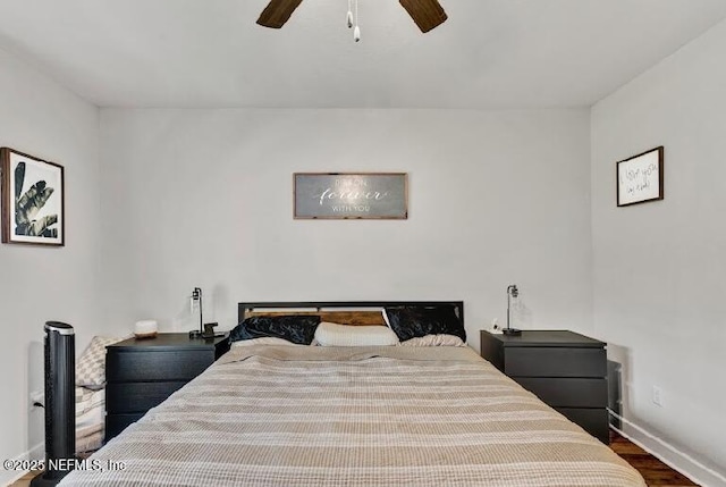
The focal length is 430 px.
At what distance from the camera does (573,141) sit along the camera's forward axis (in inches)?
142

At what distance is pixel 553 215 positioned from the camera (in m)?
3.59

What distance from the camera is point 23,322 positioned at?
2.66m

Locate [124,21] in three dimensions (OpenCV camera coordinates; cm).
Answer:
(-124, -115, 223)

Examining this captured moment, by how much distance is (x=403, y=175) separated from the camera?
11.7 feet

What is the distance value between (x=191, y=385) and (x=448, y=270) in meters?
2.16

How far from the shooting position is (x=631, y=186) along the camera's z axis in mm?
3084

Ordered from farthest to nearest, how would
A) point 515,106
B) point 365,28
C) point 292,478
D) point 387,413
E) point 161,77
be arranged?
1. point 515,106
2. point 161,77
3. point 365,28
4. point 387,413
5. point 292,478

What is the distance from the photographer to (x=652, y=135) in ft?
9.39

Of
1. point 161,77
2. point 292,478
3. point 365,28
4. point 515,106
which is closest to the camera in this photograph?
point 292,478

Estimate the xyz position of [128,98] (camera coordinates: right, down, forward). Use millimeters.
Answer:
(-1808, -1121, 3330)

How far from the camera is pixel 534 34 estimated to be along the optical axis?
240cm

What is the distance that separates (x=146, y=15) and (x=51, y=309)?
6.69 feet

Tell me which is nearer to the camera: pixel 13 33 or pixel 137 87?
pixel 13 33

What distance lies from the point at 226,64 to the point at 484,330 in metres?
2.72

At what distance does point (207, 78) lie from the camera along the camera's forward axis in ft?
9.71

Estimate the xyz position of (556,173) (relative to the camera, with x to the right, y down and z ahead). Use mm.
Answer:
(1614, -587, 3600)

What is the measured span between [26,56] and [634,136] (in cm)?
402

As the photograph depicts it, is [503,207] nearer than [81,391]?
No

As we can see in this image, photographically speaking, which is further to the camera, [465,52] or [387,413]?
[465,52]

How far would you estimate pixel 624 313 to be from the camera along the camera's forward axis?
10.5 ft

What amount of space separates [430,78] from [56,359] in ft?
9.29

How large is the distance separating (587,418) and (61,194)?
13.2 feet
